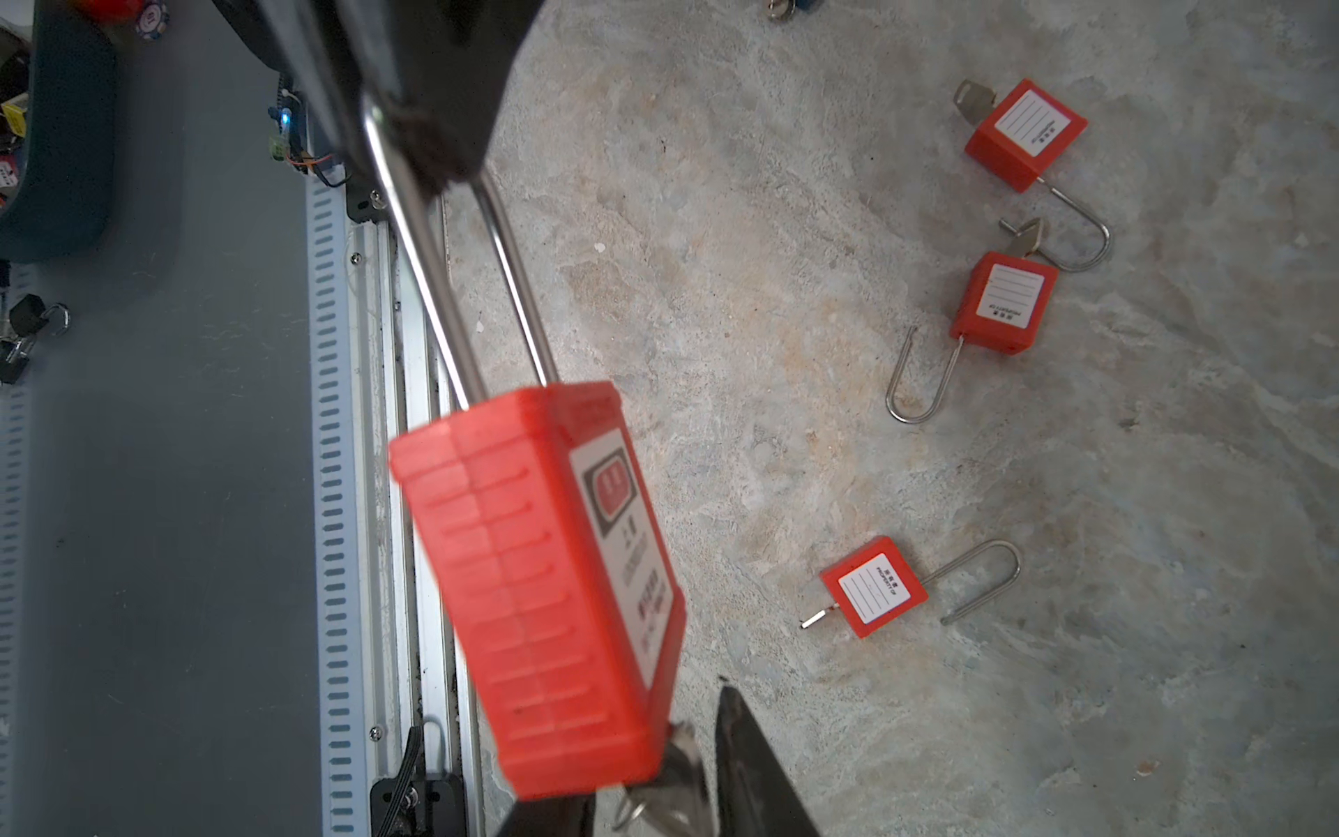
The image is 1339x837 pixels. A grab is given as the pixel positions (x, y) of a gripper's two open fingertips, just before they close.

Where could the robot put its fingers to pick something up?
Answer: [[992, 211], [1091, 111]]

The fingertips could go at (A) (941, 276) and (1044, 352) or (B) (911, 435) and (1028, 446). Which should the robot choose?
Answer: A

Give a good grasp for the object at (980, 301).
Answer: [[932, 310], [1032, 363]]

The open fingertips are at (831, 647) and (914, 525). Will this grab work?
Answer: Yes

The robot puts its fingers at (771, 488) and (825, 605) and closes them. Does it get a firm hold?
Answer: No

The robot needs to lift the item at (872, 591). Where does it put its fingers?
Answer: [[819, 612], [916, 552]]

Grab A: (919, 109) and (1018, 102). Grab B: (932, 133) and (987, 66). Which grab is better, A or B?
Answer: B

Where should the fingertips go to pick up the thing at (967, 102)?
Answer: [[939, 126], [992, 80]]

